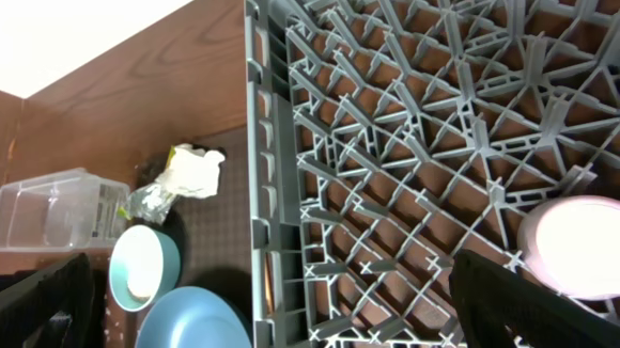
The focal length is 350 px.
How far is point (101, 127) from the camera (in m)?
0.746
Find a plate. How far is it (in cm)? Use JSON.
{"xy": [190, 320], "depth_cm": 47.2}
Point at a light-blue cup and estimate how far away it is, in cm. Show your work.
Position in the image: (145, 248)
Edges: (125, 310), (159, 232)
Size in the image = √((159 − 125)² + (310 − 232)²) = 85 px
True size ≈ 12.4 cm
Distance from the camera = focal length × true size / size in the image = 350 × 12.4 / 85 = 51.1 cm
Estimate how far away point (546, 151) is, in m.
0.307
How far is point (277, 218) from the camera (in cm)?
37.9
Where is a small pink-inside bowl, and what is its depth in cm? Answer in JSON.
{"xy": [569, 232], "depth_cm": 21.6}
